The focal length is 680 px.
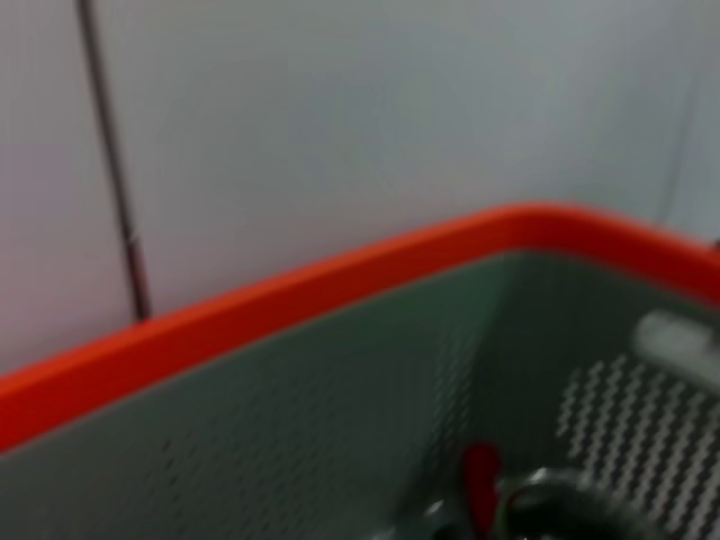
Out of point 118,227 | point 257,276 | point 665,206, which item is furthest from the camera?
point 665,206

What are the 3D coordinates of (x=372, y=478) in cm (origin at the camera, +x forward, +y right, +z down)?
(37.5, 1.1, 11.2)

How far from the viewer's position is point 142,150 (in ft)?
0.804

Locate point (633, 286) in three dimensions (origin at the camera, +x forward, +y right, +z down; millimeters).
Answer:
(340, 139, 6)

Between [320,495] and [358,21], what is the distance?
0.229 metres

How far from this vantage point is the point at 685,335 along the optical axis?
0.330 meters

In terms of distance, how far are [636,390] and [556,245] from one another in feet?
0.280

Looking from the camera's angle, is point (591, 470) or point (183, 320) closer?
point (183, 320)

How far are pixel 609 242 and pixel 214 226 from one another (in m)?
0.194

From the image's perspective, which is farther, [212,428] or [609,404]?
[609,404]

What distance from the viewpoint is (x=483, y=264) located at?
0.353 metres

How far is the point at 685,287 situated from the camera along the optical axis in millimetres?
322

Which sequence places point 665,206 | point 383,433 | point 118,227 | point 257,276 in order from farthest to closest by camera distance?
point 665,206 > point 383,433 > point 257,276 > point 118,227

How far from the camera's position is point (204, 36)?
0.241 m

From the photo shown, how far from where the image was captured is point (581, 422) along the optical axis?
38.6 cm

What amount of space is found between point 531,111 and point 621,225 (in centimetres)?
8.1

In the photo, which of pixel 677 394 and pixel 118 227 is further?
pixel 677 394

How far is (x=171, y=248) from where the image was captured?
27.0cm

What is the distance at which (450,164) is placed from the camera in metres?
0.350

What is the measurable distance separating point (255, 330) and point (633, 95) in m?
0.294

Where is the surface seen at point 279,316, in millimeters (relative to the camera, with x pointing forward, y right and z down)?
(285, -30, 18)

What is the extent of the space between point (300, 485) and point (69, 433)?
5.11 inches

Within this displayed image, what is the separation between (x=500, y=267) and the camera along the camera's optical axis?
0.360m
